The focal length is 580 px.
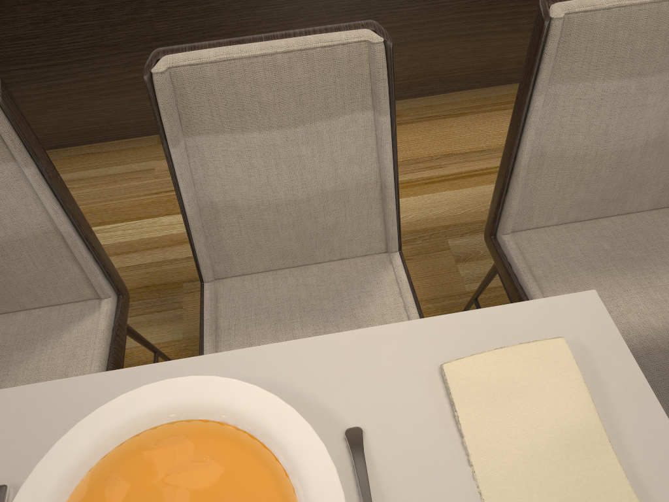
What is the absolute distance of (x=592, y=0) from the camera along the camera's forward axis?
88cm

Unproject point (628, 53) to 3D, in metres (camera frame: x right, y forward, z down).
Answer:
(0.47, 0.92, -0.28)

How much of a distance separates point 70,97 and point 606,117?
1730 mm

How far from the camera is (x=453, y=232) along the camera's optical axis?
1.78 m

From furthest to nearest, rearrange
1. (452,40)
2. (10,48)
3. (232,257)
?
1. (452,40)
2. (10,48)
3. (232,257)

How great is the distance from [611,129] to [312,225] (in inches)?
21.8

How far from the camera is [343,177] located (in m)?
1.01

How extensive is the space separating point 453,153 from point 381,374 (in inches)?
58.1

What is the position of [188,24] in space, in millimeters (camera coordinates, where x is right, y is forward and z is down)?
(-474, 1878, -656)

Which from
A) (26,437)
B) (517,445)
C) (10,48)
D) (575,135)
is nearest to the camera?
(517,445)

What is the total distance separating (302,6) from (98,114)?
82 cm

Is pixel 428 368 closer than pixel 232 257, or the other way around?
pixel 428 368

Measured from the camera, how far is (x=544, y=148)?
104 cm

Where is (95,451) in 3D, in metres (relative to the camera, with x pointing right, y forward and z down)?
(-0.24, 0.58, 0.22)

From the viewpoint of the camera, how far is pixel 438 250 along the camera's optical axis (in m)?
1.73

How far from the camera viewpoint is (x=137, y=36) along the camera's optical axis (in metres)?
1.88

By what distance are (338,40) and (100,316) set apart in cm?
66

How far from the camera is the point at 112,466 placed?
1.89 feet

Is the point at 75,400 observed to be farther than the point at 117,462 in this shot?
Yes

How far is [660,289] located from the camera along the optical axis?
1040 mm

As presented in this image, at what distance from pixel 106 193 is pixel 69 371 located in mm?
1084

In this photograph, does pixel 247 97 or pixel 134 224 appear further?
pixel 134 224

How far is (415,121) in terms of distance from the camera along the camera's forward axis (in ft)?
7.02
